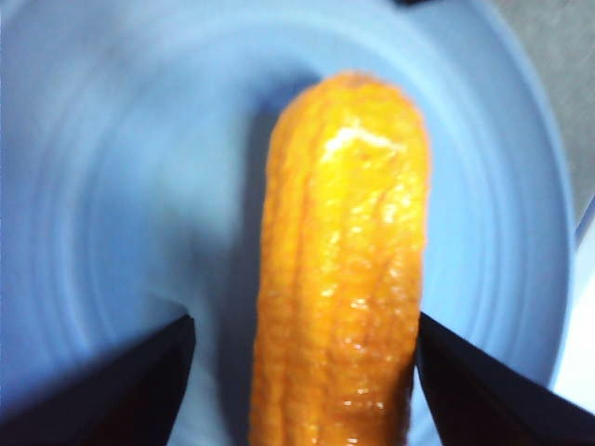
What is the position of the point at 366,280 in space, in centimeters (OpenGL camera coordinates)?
(1.6, -1.4, -10.6)

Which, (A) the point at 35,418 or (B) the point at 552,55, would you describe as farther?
(B) the point at 552,55

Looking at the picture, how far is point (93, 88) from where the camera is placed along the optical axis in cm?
12.0

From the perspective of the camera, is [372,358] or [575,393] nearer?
[372,358]

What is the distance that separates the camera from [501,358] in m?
0.189

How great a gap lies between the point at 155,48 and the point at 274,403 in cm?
10.7

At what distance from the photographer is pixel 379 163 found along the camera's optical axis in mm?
109

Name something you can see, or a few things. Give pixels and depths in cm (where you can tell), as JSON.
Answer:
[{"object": "corn", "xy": [339, 280], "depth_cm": 10.4}, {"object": "plate", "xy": [122, 186]}]

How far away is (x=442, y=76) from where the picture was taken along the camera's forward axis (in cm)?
18.2

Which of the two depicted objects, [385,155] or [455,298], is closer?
[385,155]

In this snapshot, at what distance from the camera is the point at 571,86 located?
0.325m

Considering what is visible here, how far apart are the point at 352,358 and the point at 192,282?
0.061 m

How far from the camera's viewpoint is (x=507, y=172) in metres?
0.197

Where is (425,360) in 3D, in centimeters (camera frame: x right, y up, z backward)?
(3.1, -3.5, -10.9)

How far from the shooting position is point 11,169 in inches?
4.33

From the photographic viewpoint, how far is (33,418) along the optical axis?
7.3cm

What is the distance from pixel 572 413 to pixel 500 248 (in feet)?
0.431
